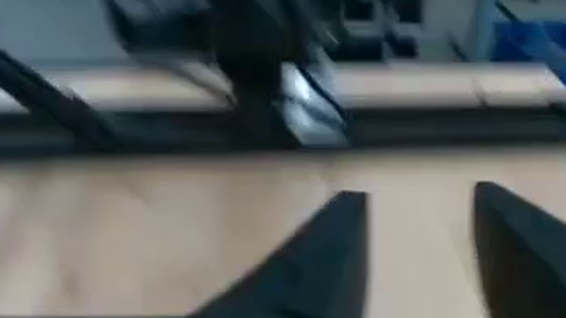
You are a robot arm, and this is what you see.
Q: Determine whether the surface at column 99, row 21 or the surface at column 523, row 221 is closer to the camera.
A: the surface at column 523, row 221
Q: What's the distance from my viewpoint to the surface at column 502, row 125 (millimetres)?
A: 548 mm
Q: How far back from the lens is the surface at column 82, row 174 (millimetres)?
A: 515 mm
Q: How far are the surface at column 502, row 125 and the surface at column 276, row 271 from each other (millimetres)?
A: 528 mm
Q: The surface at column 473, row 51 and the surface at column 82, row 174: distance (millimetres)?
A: 2250 mm
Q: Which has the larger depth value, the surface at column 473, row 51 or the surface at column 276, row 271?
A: the surface at column 473, row 51
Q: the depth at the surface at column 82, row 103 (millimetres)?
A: 512 mm
